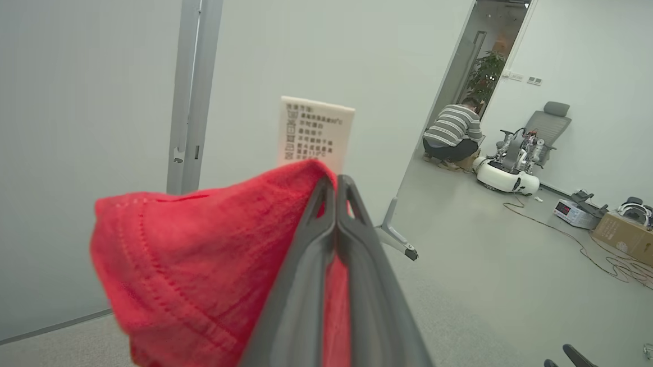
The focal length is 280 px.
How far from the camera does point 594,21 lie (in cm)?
250.7

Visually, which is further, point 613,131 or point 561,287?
point 613,131

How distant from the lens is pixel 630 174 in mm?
2481

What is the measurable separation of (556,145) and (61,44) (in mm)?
3822

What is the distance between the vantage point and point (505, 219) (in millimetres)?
2132

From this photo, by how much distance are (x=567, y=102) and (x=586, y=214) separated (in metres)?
1.234

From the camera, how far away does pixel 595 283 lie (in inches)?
61.42

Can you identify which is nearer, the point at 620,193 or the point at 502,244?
the point at 502,244

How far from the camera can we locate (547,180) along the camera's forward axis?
2.978 meters

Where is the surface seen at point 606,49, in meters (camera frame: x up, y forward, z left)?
(1.334, 2.506, -2.793)

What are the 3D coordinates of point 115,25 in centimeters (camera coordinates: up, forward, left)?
(23.8, 38.5, 31.8)

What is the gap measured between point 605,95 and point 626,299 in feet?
7.062

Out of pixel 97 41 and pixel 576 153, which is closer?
pixel 97 41

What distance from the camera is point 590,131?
2.663 m

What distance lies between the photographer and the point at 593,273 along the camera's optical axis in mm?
1666

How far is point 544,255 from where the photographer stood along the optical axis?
1.741m

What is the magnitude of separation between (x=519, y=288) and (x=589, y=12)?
120.64 inches

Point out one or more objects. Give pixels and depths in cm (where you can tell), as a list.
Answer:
- person (452, 133): 266.6 cm
- white care label (315, 133)
